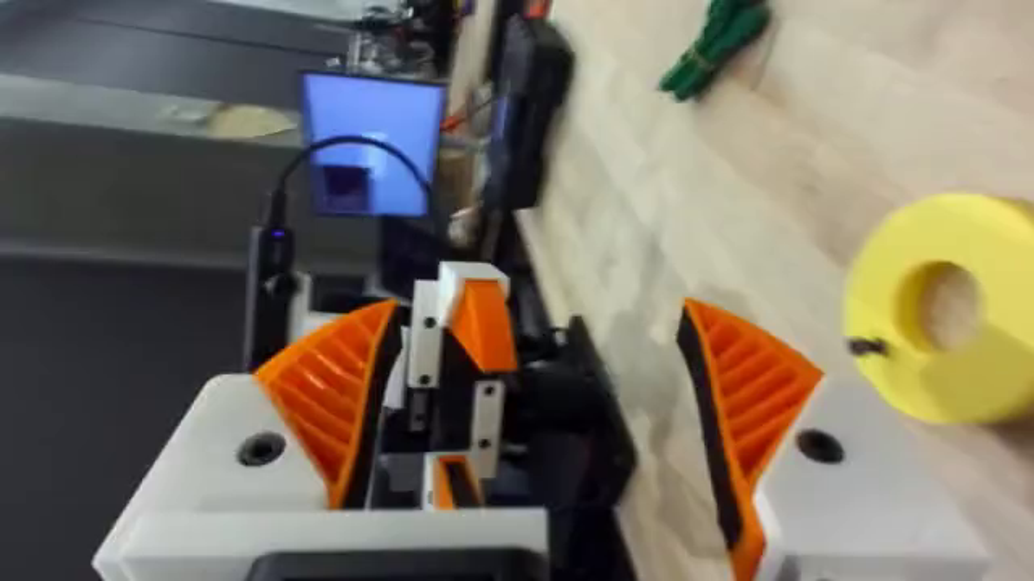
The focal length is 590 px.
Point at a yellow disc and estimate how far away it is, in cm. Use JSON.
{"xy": [963, 384], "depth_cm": 22.0}
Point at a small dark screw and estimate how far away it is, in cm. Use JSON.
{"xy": [863, 347], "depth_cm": 25.3}
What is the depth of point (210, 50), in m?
4.265
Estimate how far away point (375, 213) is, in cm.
186.0
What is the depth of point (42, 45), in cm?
371.0
